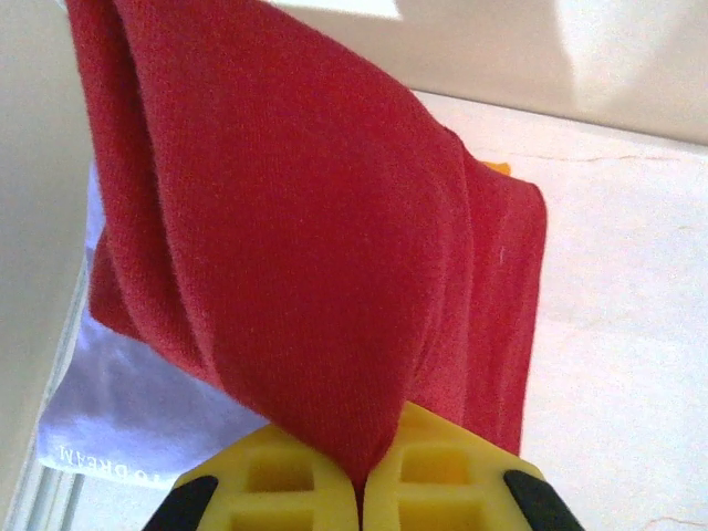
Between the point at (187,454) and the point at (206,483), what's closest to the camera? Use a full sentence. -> The point at (187,454) and the point at (206,483) differ in depth, and the closer of them is the point at (206,483).
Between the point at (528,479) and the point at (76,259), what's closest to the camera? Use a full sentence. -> The point at (528,479) and the point at (76,259) differ in depth, and the closer of them is the point at (528,479).
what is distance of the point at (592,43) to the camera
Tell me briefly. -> The point at (592,43) sits 295 millimetres from the camera.
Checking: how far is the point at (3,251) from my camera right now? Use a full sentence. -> Looking through the camera, the point at (3,251) is about 276 millimetres away.
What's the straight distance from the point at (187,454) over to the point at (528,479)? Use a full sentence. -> The point at (528,479) lies at a distance from the point at (187,454) of about 226 millimetres.
